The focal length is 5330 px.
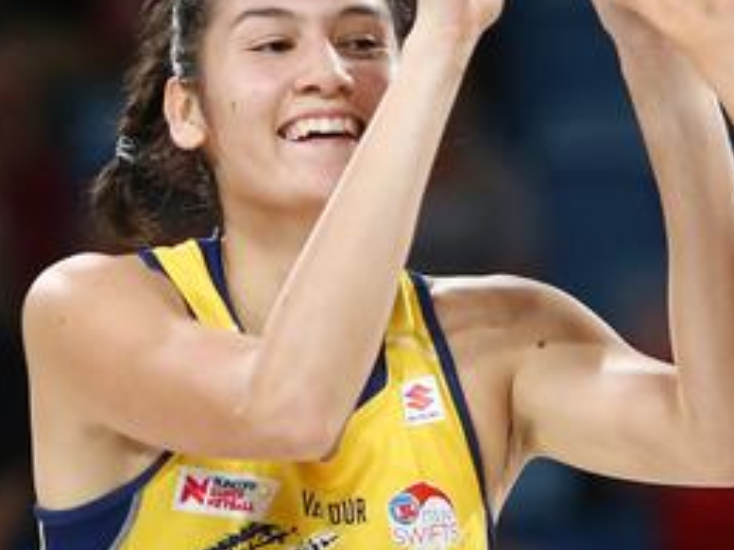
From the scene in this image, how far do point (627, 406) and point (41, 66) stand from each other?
1124 centimetres

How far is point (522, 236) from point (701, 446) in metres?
9.42

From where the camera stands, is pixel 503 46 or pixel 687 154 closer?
pixel 687 154

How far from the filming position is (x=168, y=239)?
7.78 metres

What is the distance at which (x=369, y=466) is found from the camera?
6857mm

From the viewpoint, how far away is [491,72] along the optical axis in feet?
57.3

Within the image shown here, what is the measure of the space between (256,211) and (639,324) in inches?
344

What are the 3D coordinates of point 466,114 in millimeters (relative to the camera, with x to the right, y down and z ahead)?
(314, -507, 16869)

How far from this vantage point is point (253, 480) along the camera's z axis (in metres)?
6.81

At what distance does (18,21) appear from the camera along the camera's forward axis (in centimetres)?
1861

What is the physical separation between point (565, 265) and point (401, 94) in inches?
422

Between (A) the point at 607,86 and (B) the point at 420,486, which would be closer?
(B) the point at 420,486

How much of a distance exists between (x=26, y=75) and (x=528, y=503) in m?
3.04

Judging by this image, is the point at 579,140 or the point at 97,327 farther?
the point at 579,140

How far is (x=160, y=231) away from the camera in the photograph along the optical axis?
7724 millimetres

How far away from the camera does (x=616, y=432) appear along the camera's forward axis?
7.09 metres

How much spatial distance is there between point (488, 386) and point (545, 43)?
11057 millimetres

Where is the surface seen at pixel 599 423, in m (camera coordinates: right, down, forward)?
(0.31, 0.20, 7.13)

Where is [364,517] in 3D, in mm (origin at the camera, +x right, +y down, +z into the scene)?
(-4, 309, 6806)

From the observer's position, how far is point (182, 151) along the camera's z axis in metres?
7.60

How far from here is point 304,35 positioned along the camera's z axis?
279 inches
